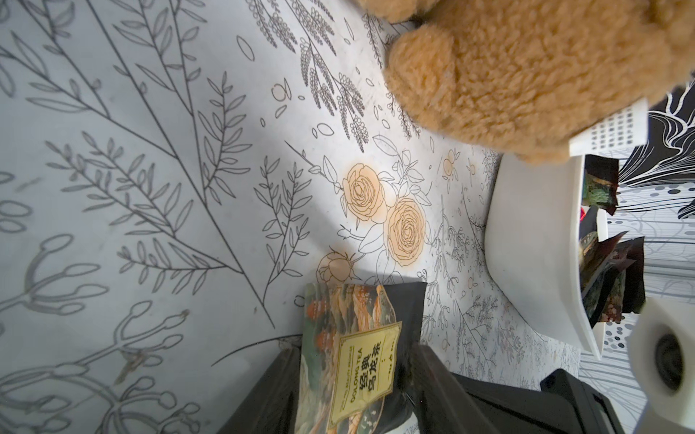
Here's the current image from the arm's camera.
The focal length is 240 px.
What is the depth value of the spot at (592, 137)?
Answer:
11.0 cm
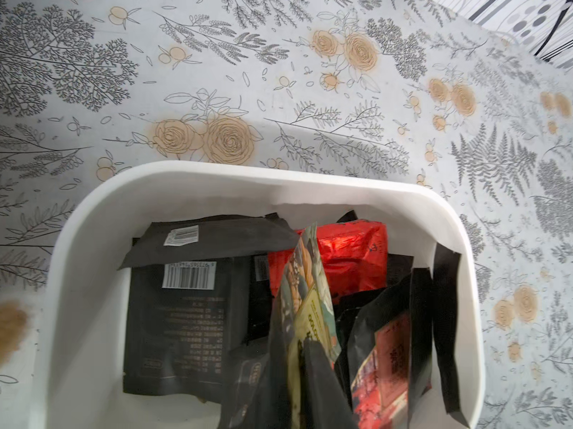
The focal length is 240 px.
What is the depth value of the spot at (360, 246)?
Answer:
16.0 cm
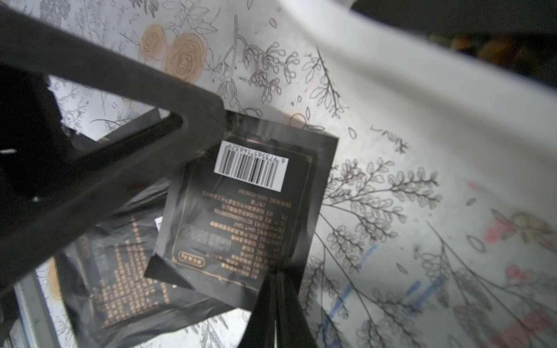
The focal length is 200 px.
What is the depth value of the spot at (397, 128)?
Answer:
8.5 cm
